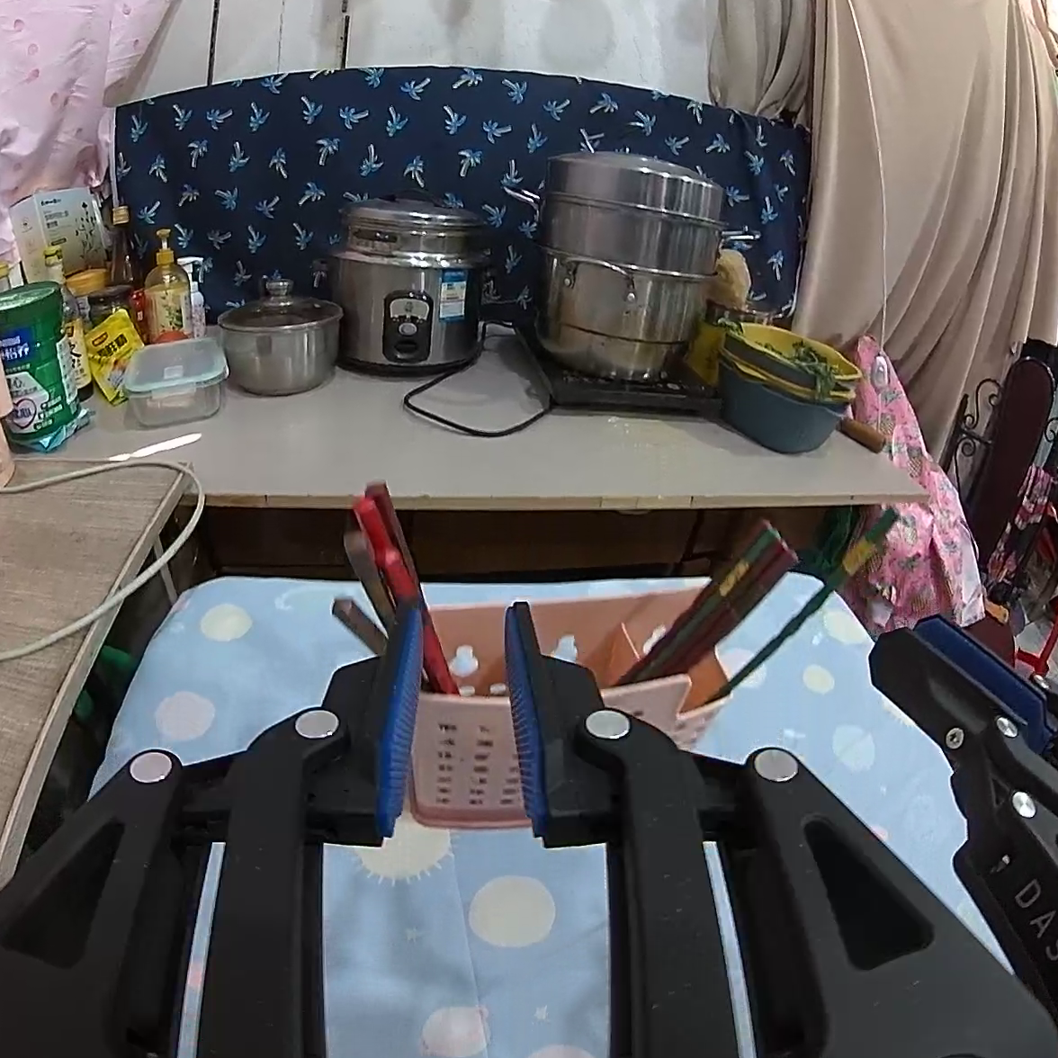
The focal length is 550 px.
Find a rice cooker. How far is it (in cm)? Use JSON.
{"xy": [413, 262], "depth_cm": 75.0}
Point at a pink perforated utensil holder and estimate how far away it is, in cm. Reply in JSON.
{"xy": [462, 753], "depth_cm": 25.7}
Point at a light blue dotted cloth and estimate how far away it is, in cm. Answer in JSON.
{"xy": [462, 944], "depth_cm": 22.8}
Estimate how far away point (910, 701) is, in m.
0.097
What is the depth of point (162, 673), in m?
0.380
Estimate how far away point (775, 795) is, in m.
0.056
